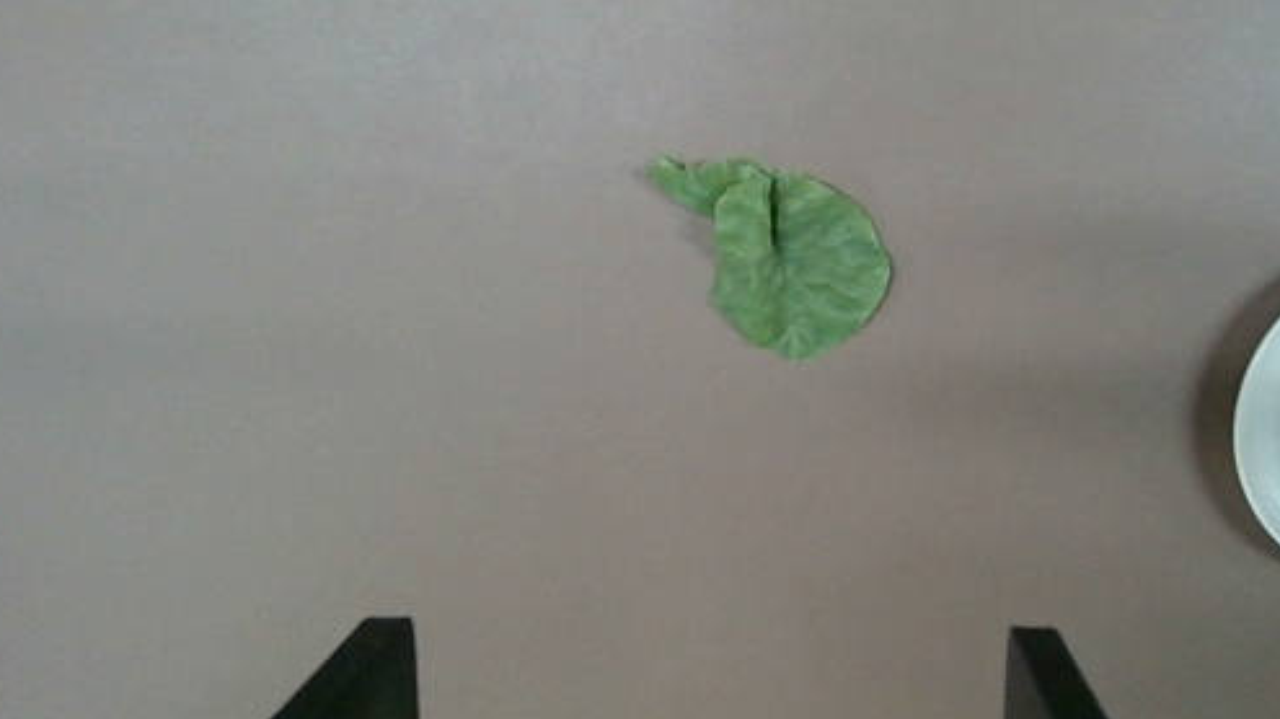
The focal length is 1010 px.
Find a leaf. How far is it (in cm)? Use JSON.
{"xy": [787, 252], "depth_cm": 57.3}
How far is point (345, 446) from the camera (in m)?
0.617
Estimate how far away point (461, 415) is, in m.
0.609
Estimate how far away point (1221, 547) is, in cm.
59.6
